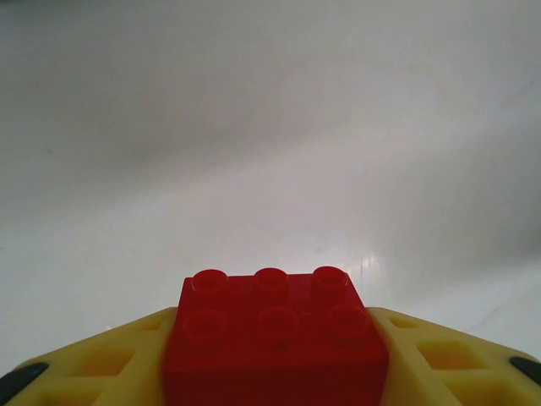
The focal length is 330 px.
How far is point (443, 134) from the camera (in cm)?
19.9
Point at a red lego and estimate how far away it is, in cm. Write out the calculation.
Location: (273, 337)
Edge pixels: (170, 336), (379, 336)
Span in the image = 379 - 170 = 209 px
Physical span ~ 4.8 cm
Depth = focal length * physical span / span in the image = 330 * 4.8 / 209 = 7.6 cm
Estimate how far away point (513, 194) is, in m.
0.213
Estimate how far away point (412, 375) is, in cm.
6.0
